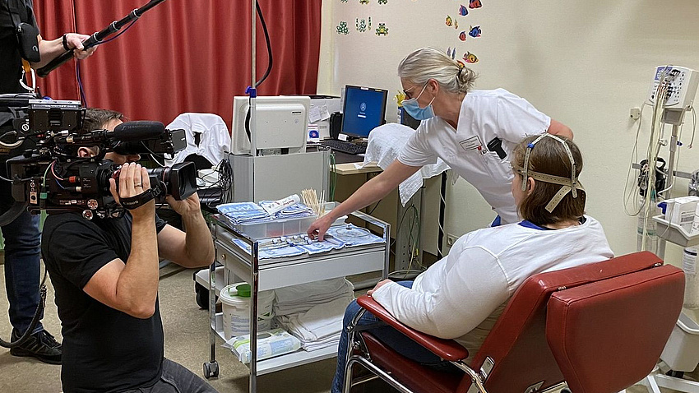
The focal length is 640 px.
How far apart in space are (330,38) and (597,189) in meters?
2.38

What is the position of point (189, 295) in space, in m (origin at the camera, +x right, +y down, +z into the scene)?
(-0.82, 0.51, 3.27)

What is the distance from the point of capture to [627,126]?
2.65 metres

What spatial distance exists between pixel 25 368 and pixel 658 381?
2439mm

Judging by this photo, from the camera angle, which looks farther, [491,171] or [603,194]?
[603,194]

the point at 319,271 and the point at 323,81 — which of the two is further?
the point at 323,81

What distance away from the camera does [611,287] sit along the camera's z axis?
133 cm

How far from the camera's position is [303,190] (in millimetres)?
2623

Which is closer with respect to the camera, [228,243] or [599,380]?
[599,380]

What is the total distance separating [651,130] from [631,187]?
11.2 inches

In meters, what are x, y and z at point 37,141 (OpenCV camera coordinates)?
(-0.66, -0.12, 1.35)

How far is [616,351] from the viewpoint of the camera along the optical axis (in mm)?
1393

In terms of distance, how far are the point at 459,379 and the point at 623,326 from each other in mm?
449

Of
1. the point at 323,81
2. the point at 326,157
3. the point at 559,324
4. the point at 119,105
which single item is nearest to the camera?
the point at 559,324

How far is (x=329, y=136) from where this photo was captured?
13.5 ft

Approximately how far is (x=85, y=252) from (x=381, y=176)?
1.18 meters

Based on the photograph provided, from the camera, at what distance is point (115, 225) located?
5.02ft

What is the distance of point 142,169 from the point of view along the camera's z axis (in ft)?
4.27

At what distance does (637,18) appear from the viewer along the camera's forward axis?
8.42 feet

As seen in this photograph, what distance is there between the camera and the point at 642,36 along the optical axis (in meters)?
2.56

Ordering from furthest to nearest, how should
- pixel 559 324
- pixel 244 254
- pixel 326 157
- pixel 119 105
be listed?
pixel 119 105 → pixel 326 157 → pixel 244 254 → pixel 559 324

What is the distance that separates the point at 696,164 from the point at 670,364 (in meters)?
0.77

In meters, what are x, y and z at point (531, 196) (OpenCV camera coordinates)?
(0.43, 0.00, 1.51)
